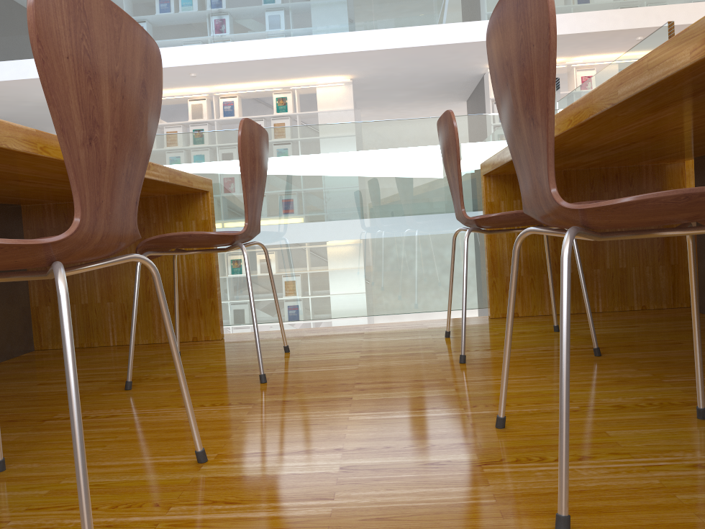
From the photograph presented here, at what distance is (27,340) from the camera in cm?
239

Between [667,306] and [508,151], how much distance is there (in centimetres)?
103

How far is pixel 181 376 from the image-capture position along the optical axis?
3.46 feet

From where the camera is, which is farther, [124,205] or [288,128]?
[288,128]

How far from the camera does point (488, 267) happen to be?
8.15 feet

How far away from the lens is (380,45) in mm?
7012

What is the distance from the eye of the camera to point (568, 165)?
2243 millimetres

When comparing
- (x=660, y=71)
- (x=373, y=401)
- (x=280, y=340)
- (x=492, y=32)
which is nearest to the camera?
(x=660, y=71)

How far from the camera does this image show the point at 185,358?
2062mm

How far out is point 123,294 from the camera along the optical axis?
2.40 meters

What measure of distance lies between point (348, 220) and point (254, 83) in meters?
6.16

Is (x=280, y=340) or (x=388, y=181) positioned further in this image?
(x=388, y=181)

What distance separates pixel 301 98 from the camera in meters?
10.5

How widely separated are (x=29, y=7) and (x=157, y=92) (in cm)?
34

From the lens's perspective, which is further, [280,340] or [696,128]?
[280,340]

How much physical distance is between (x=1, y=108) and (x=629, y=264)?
873 cm

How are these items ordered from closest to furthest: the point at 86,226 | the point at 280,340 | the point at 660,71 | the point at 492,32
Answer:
the point at 86,226 → the point at 660,71 → the point at 492,32 → the point at 280,340

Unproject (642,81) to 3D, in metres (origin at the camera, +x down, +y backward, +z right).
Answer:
(-0.27, -0.95, 0.43)

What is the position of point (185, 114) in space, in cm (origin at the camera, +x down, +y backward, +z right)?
(-248, -1054, -277)

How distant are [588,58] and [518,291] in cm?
662

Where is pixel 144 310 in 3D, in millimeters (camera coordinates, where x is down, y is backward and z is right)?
(174, -2398, -785)

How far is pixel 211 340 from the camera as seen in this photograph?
7.86ft

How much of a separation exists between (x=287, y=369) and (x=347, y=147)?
104 cm
